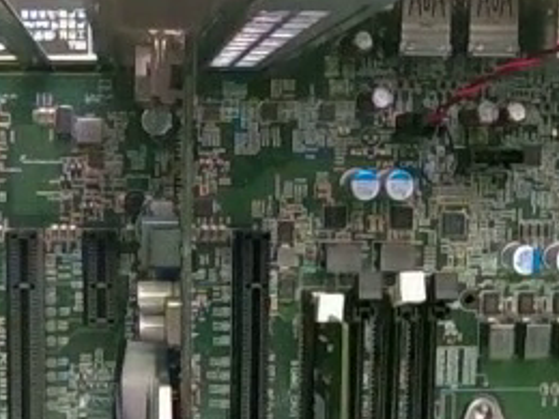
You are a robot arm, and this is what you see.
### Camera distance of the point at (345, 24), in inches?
Around 6.2 in.

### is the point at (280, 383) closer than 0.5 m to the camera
Yes.

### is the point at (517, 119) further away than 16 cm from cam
Yes.

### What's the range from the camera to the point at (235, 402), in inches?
Around 9.2 in.

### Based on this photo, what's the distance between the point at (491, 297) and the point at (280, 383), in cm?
Around 6.4 cm.

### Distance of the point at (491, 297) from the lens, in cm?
Around 24.7 cm.

